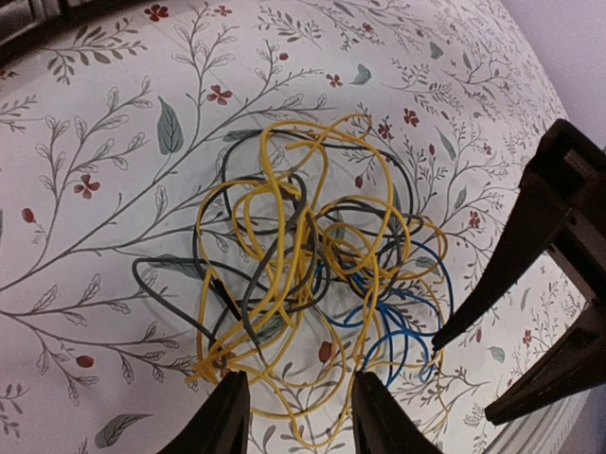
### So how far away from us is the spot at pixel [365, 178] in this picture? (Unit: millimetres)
About 196 mm from the camera.

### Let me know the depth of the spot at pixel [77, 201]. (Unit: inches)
The camera is 4.9 in from the spot at pixel [77, 201].

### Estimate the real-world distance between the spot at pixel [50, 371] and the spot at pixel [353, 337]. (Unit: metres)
~0.153 m

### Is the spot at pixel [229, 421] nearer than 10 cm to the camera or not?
Yes

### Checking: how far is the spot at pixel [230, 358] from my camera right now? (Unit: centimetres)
Roughly 13.8 cm.

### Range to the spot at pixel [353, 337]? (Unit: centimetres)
The spot at pixel [353, 337] sits about 16.6 cm away.

